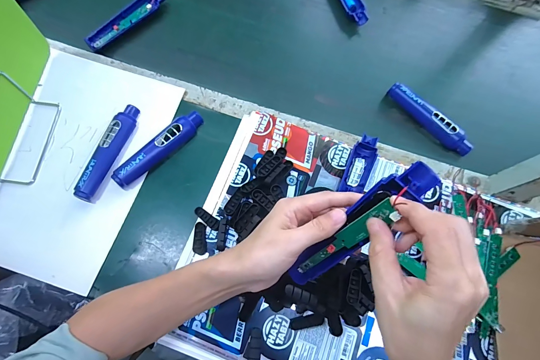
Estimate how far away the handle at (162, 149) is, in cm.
45.4
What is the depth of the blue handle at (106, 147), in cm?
44.9
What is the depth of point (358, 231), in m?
0.265
